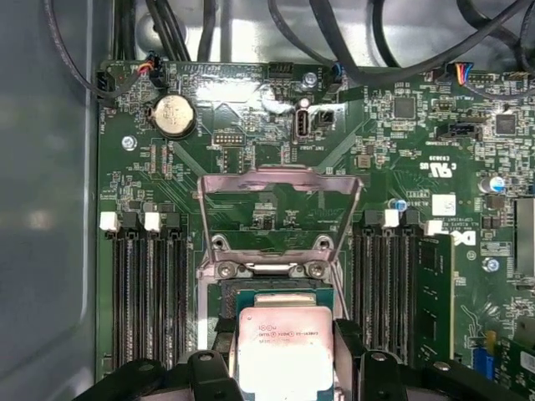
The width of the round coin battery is 2.4 centimeters.
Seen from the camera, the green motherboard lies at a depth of 18.1 centimeters.
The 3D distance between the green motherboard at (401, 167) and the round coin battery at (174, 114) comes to 12.4 centimeters.
